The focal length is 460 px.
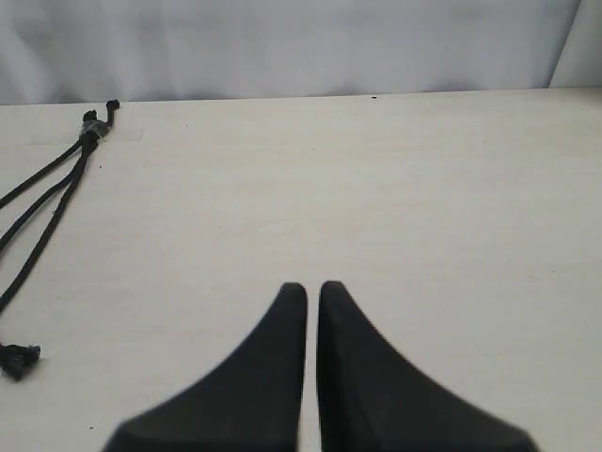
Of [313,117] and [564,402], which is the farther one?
[313,117]

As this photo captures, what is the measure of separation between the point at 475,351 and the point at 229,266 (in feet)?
0.673

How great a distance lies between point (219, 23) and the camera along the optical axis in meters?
0.632

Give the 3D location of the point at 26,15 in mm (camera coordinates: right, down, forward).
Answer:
(-359, -252, 615)

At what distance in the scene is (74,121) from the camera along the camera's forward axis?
64.0 centimetres

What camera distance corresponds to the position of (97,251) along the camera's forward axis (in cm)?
41.9

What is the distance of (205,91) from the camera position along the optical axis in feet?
2.283

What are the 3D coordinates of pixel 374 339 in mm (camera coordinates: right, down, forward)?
(14, 25, 87)

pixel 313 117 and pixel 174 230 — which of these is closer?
pixel 174 230

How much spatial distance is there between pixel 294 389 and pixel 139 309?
1.062 feet

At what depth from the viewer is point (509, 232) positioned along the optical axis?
0.435 meters

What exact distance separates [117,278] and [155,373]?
10.6 centimetres

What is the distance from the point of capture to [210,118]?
64.5 centimetres

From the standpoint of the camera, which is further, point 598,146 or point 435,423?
point 598,146

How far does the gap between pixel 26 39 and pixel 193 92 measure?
0.744ft

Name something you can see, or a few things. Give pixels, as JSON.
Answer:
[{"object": "strands", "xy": [41, 201]}]

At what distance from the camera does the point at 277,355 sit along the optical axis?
80mm

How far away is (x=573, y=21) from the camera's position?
66.1 centimetres
